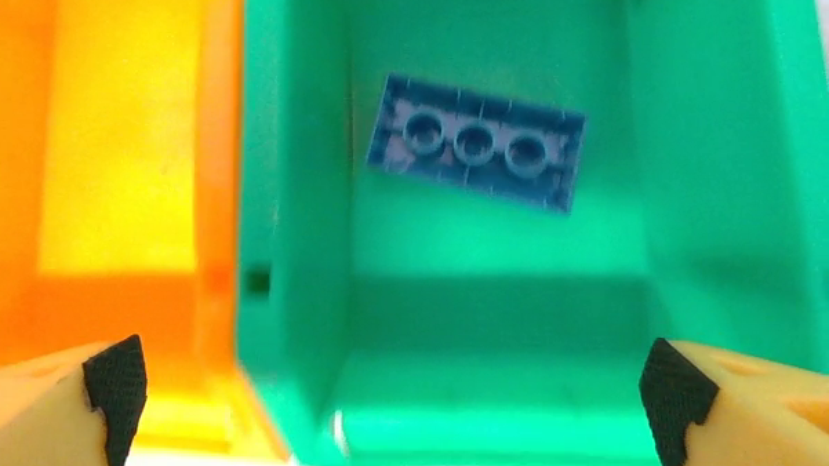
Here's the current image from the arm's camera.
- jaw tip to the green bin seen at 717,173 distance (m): 0.096
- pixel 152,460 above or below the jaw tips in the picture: below
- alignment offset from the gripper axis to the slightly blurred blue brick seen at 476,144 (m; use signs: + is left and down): (-0.029, -0.001)
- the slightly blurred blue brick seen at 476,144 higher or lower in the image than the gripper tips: higher
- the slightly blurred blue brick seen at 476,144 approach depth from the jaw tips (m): 0.093
